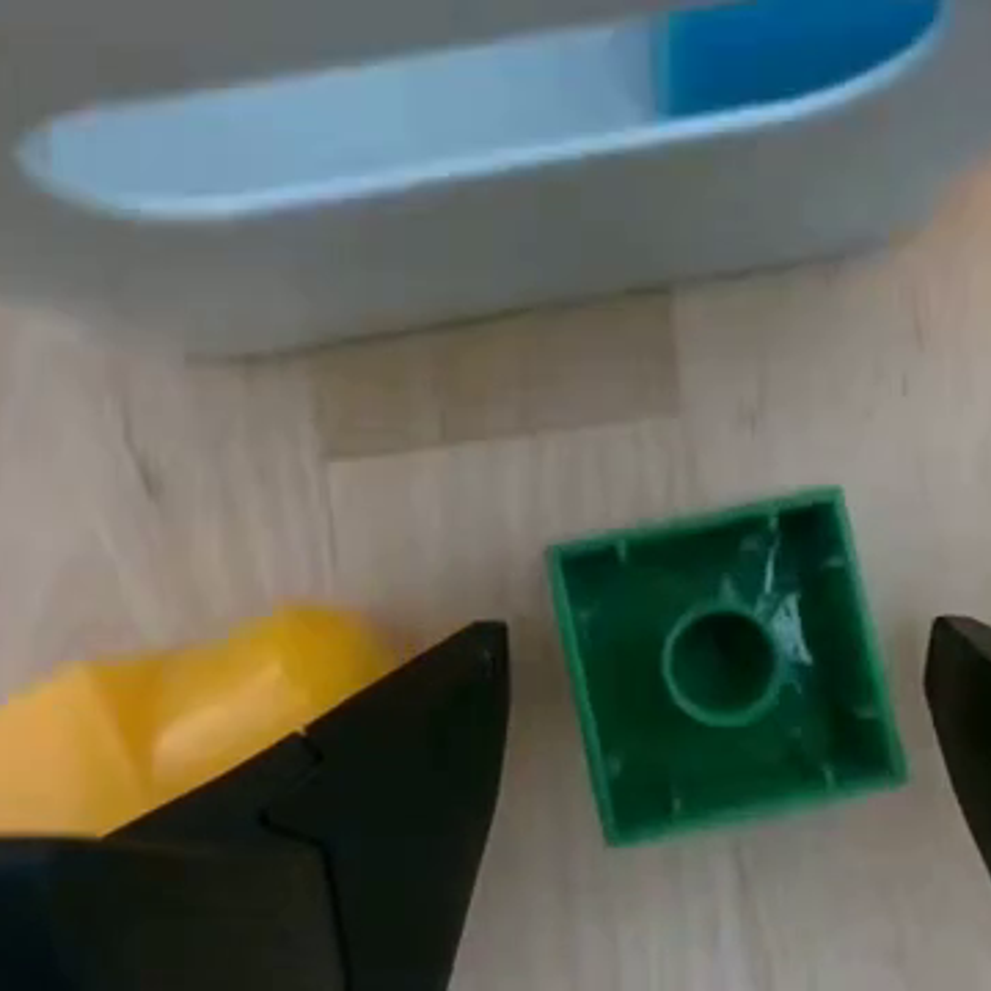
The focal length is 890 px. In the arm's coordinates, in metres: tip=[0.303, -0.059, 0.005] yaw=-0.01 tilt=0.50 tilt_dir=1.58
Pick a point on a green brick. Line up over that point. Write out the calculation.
Green brick: pixel (722, 662)
Going straight down, the gripper lands at: (715, 654)
Offset right in the image ≈ 0.000 m
Offset up in the image ≈ 0.000 m
Image right, in the arm's axes = (cos(yaw), sin(yaw)) = (cos(-0.01), sin(-0.01)) = (1.000, -0.010)
Image up, in the arm's axes = (-sin(yaw), cos(yaw)) = (0.010, 1.000)
Move = offset right × image right + offset up × image up = 0.000 × (1.000, -0.010) + 0.000 × (0.010, 1.000) = (0.000, 0.000) m
Goal = tip + move = (0.303, -0.059) + (0.000, 0.000) = (0.303, -0.059) m
Distance to move = √(0.000² + 0.000²) = 0.000 m
Lined up before moving (within 0.02 m)? 0.000 < 0.02, so yes
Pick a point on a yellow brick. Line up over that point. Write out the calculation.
Yellow brick: pixel (103, 730)
Going straight down, the gripper lands at: (715, 654)
Offset right in the image ≈ -0.057 m
Offset up in the image ≈ -0.007 m
Image right, in the arm's axes = (cos(yaw), sin(yaw)) = (cos(-0.01), sin(-0.01)) = (1.000, -0.010)
Image up, in the arm's axes = (-sin(yaw), cos(yaw)) = (0.010, 1.000)
Move = offset right × image right + offset up × image up = -0.057 × (1.000, -0.010) + (-0.007) × (0.010, 1.000) = (-0.057, -0.006) m
Goal = tip + move = (0.303, -0.059) + (-0.057, -0.006) = (0.246, -0.065) m
Distance to move = √((-0.057)² + (-0.006)²) = 0.057 m
Lined up before moving (within 0.02 m)? 0.057 ≥ 0.02, so no
